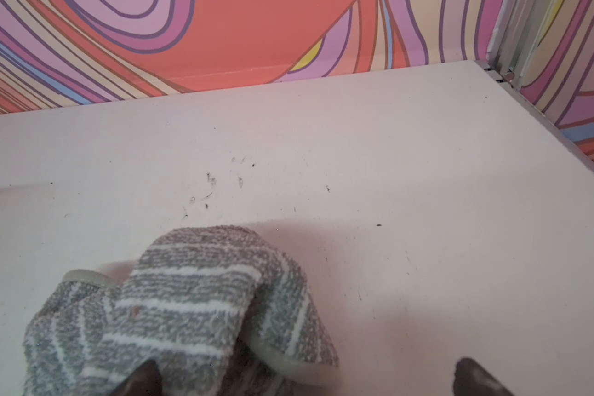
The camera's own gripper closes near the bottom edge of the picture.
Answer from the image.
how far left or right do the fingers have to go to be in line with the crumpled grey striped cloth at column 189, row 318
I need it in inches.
I need to move sideways to line up with the crumpled grey striped cloth at column 189, row 318, and the move is 1.6 inches to the left.

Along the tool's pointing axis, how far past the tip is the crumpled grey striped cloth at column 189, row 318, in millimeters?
The forward offset of the crumpled grey striped cloth at column 189, row 318 from the gripper's fingertips along the approach axis is 15 millimeters.

